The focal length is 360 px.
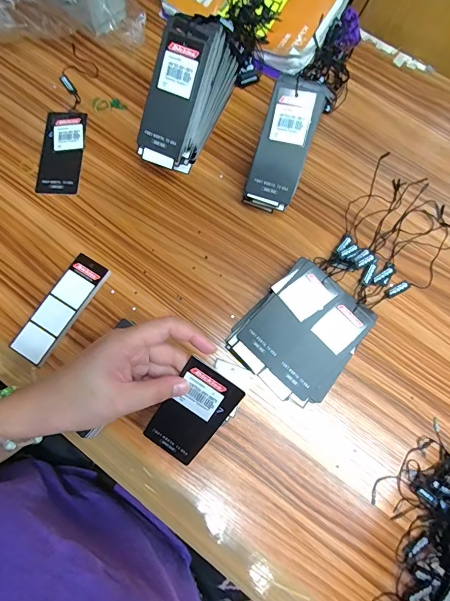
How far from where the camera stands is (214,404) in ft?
0.910

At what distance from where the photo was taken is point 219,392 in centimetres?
27.2

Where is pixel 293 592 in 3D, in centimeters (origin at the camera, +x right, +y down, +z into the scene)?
(6.2, 26.4, 32.7)

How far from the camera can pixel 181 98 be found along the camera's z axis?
1.179 ft

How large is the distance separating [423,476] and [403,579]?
0.299 feet

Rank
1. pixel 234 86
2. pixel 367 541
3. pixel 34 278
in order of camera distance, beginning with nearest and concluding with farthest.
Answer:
pixel 367 541
pixel 34 278
pixel 234 86

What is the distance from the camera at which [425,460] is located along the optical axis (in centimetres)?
35.3

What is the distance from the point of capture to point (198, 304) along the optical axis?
0.391m

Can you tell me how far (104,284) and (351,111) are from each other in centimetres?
36.6

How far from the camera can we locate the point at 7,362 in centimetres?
37.2

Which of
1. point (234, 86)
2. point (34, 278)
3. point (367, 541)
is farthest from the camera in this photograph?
point (234, 86)

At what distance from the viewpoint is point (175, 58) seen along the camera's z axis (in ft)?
1.141

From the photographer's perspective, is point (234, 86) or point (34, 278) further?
point (234, 86)

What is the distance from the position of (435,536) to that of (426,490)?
0.041 metres

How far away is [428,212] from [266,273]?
0.201 meters

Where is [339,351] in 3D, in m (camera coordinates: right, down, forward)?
(0.115, 0.051, 0.362)

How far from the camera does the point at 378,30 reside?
0.481 meters

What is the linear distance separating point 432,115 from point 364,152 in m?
0.107

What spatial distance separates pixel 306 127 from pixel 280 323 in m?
0.196

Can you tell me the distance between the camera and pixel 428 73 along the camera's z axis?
46.5cm

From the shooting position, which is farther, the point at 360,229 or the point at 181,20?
the point at 360,229

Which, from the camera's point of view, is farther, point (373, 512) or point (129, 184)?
point (129, 184)

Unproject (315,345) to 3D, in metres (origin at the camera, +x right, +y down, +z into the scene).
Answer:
(0.091, 0.045, 0.363)
